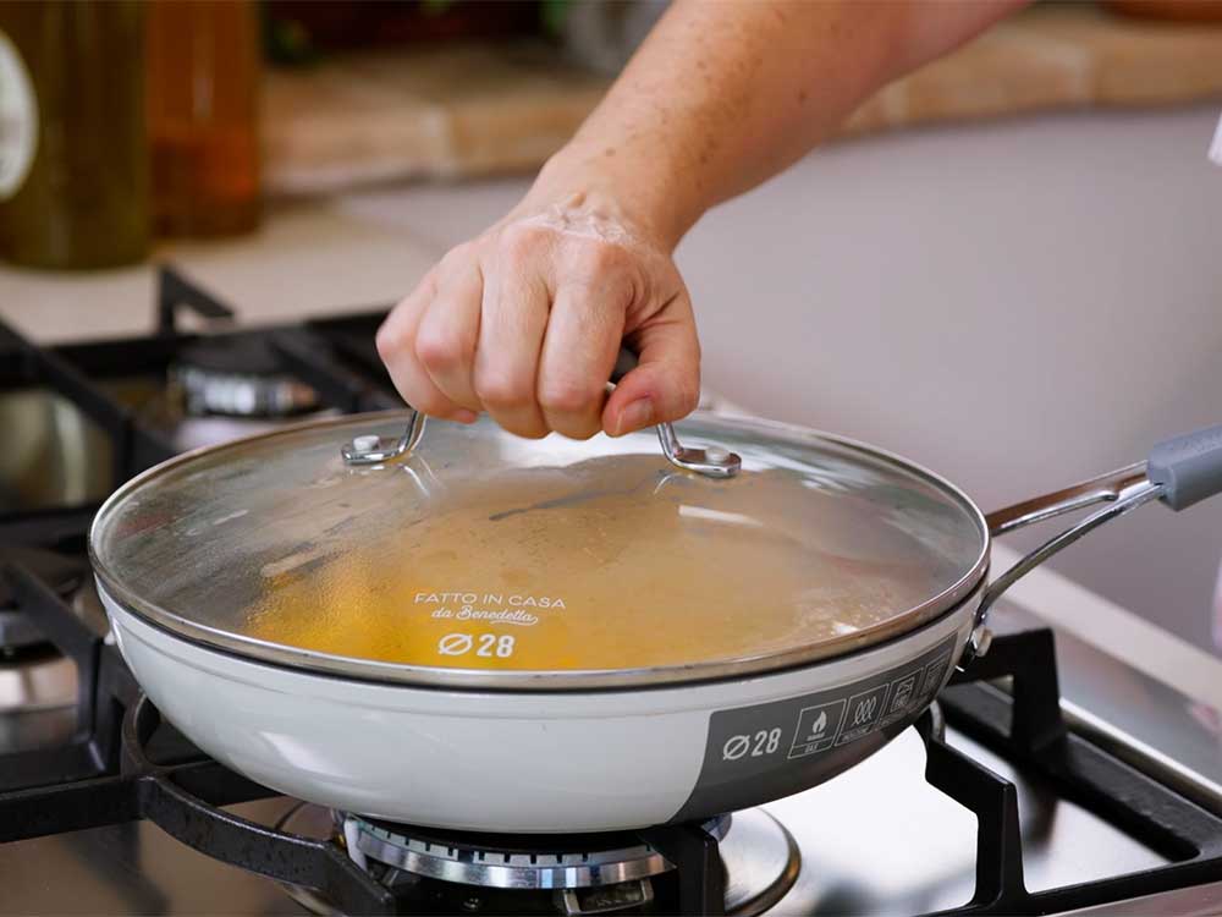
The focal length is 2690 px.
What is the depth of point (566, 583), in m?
0.813
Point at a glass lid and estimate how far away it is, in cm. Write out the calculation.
Location: (537, 553)
Edge pixels: (91, 547), (983, 553)
Span in pixels = √((983 − 91)² + (553 − 547)²) = 892 px
Real span ≈ 27.8 cm
Depth = focal length × real span ÷ span in pixels = 2690 × 27.8 ÷ 892 = 83.8 cm
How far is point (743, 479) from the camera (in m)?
0.895
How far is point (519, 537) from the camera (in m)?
0.844
